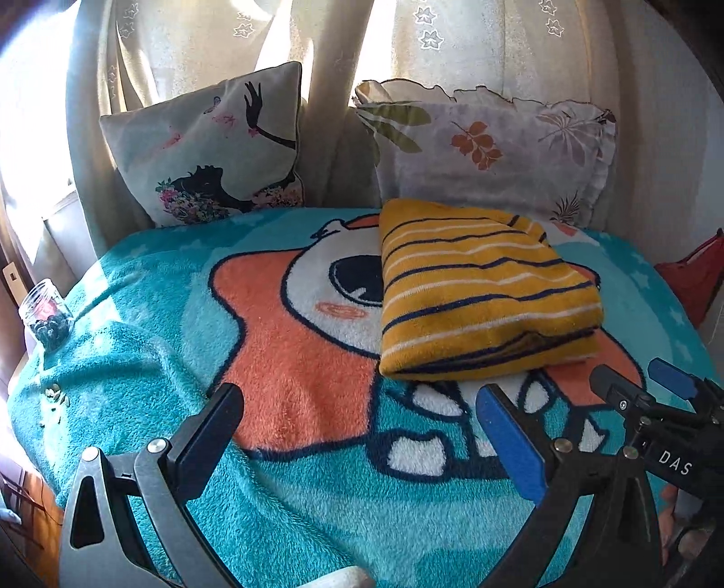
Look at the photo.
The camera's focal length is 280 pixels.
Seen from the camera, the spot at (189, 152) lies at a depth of 30.4cm.
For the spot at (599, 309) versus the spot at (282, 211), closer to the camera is the spot at (599, 309).
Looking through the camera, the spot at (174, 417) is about 17.7cm away.
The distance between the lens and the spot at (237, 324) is 25.6cm.
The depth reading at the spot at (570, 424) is 16.4cm.
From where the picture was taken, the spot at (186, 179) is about 33.8cm away.
